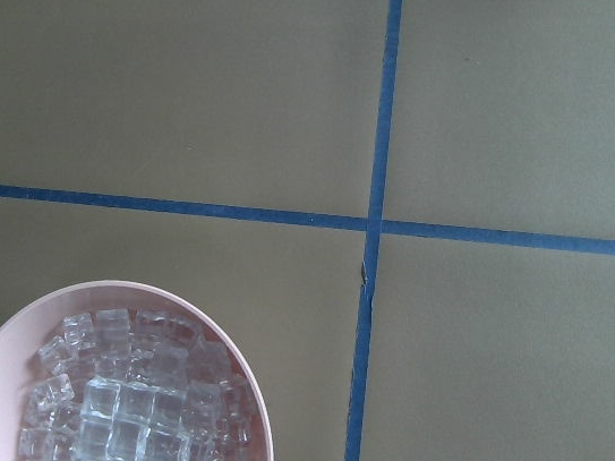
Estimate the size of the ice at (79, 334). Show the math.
Physical size ≈ 2.3 cm
Endpoints: (75, 316), (82, 348)
Size in pixels = √((82 − 75)² + (348 − 316)²) = 33 px
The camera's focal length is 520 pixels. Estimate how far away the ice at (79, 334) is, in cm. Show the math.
Depth = focal length × physical size ÷ size in pixels = 520 × 2.3 ÷ 33 = 36.2 cm
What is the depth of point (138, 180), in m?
0.434
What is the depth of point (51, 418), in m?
0.361
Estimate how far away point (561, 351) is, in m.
0.358
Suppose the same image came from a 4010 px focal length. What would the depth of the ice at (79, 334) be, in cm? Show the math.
Depth = focal length × physical size ÷ size in pixels = 4010 × 2.3 ÷ 33 = 279.5 cm
